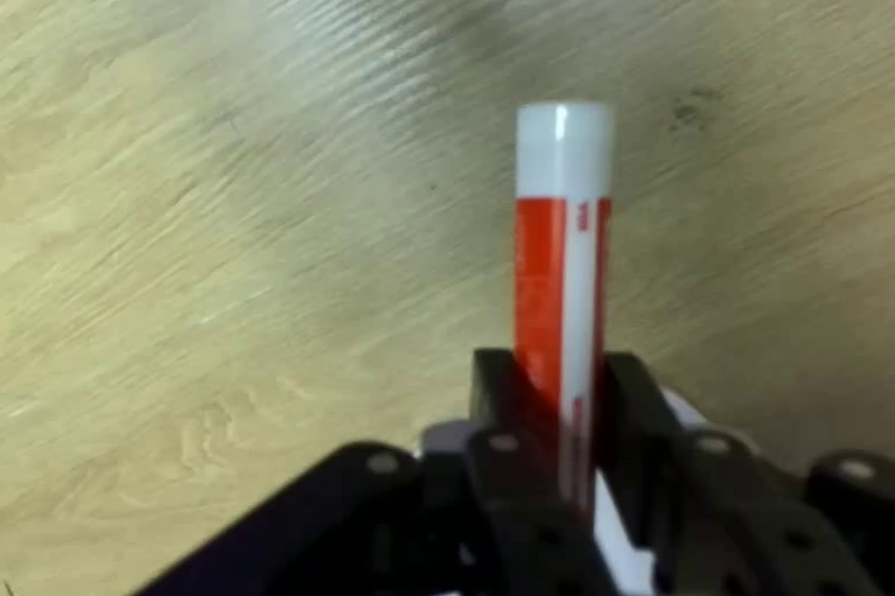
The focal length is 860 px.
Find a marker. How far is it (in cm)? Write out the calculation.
Position in the image: (563, 131)
Edge pixels: (515, 305), (601, 309)
Span in pixels = √((601 - 515)² + (309 - 305)²) = 86 px
Real span ≈ 1.6 cm
Distance from the camera = focal length × real span / span in pixels = 860 × 1.6 / 86 = 16.0 cm
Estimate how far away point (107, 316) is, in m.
0.42
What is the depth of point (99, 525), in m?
0.45
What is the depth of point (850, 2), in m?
0.33
